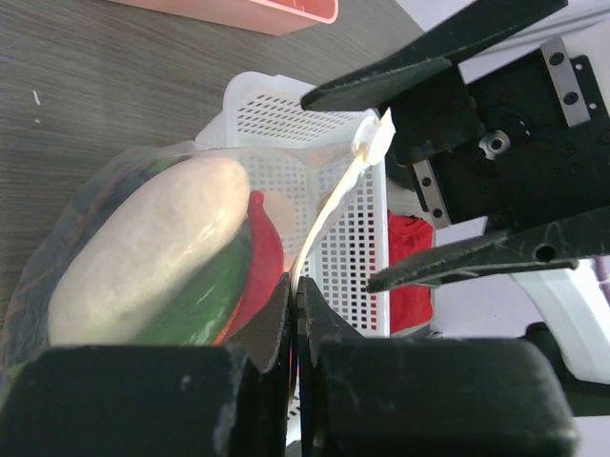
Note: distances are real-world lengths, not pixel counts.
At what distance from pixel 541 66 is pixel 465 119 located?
4.2cm

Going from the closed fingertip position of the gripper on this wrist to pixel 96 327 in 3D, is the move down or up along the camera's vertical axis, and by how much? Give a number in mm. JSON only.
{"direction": "down", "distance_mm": 22}

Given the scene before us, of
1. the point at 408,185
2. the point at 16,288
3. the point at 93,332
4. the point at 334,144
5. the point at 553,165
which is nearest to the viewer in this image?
the point at 93,332

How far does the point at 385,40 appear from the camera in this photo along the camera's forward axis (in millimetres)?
732

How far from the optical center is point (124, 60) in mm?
339

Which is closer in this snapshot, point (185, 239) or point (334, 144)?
point (185, 239)

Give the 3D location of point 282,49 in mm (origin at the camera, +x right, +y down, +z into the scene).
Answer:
(-32, -245, 504)

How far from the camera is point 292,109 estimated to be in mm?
396

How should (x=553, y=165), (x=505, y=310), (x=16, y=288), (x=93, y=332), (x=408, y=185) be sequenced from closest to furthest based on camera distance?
(x=93, y=332) → (x=553, y=165) → (x=16, y=288) → (x=408, y=185) → (x=505, y=310)

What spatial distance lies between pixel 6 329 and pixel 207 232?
0.21m

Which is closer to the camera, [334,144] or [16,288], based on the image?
[16,288]

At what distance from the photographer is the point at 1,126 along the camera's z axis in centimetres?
27.0

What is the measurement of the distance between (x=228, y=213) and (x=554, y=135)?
16.1 centimetres

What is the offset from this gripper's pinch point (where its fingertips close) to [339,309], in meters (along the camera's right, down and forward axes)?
(0.052, 0.096, 0.391)

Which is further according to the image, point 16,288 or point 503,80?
point 16,288

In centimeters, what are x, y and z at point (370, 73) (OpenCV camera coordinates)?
(2.8, -6.8, 16.2)

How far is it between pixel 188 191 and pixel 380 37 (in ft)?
2.22

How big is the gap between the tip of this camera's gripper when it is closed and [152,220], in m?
0.07

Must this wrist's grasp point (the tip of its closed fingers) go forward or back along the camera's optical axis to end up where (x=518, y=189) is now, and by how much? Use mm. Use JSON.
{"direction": "forward", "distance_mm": 38}

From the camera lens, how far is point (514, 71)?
0.19m

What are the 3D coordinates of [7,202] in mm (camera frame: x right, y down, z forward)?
(-221, -21, 273)

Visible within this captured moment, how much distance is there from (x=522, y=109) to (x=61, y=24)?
34.4cm

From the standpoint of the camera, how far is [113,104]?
0.33 m

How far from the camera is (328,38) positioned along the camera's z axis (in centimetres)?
58.5

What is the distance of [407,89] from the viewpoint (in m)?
0.20

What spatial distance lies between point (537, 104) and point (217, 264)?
179 mm

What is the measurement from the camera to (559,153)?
176mm
